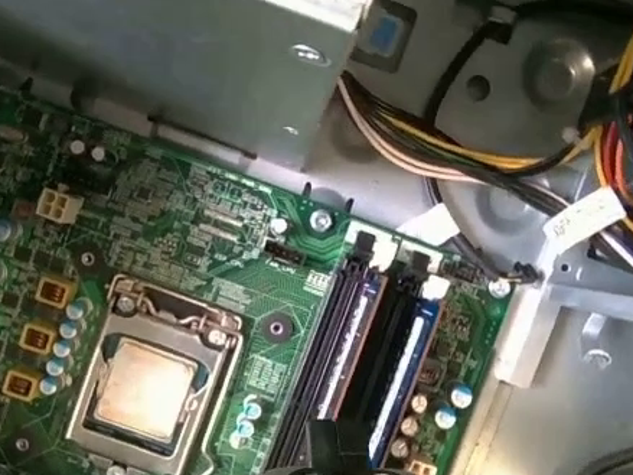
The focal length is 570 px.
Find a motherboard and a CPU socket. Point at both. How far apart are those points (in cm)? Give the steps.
Motherboard: pixel (84, 321), depth: about 21.0 cm
CPU socket: pixel (165, 360), depth: about 21.0 cm
Offset in the image plane: about 3.3 cm
Depth offset = 21.0 - 21.0 = 0.0 cm
Distance = sqrt(offset in the image plane^2 + depth offset^2) = sqrt(3.3^2 + 0.0^2) = 3.3 cm
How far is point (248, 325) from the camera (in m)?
0.215
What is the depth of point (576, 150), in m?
0.199
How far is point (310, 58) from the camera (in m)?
0.086
